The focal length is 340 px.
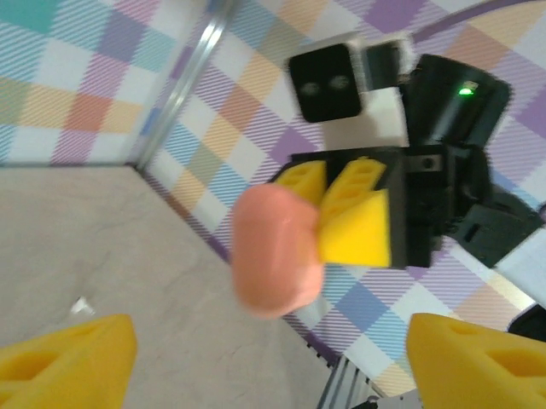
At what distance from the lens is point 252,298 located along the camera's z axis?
0.103 m

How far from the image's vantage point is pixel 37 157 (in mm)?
688

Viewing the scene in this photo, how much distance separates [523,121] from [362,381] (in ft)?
2.045

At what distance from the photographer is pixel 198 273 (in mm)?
712

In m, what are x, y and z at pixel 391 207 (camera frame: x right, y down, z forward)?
(0.054, 0.001, 0.146)

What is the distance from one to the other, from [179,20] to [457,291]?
0.833 m

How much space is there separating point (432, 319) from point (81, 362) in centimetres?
8.0

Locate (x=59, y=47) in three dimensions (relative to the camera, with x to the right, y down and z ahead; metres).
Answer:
(-0.365, -0.277, 0.579)

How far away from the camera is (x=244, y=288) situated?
105mm

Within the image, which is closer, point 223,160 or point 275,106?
point 275,106

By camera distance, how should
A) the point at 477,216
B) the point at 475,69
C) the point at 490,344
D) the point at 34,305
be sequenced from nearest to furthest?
1. the point at 490,344
2. the point at 475,69
3. the point at 477,216
4. the point at 34,305

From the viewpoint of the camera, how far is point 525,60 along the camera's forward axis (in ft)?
1.941

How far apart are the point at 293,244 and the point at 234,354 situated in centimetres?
55.3

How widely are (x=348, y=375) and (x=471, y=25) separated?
0.751 m

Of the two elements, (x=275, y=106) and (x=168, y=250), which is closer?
(x=168, y=250)

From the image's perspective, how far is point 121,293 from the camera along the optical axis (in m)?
0.552

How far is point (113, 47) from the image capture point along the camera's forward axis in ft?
2.169

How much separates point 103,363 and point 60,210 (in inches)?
25.50

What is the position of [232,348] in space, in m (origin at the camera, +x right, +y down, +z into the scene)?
(-0.065, 0.258, 0.604)

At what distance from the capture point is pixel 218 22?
79.6 centimetres

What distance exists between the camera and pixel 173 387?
477mm

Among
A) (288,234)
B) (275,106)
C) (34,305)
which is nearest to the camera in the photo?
(288,234)

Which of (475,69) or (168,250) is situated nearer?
(475,69)
